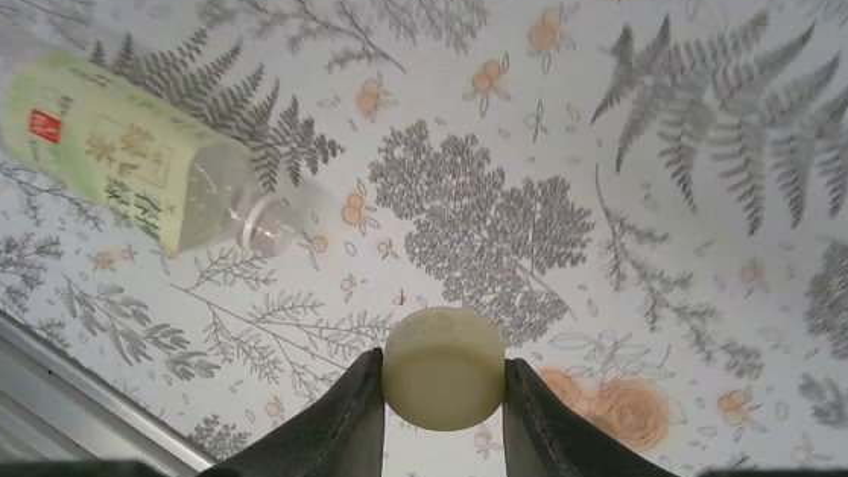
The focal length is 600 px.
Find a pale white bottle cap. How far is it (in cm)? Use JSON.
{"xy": [444, 368], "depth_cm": 13.4}
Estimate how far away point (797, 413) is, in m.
0.295
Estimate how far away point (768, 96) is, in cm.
28.5
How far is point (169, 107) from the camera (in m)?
0.293
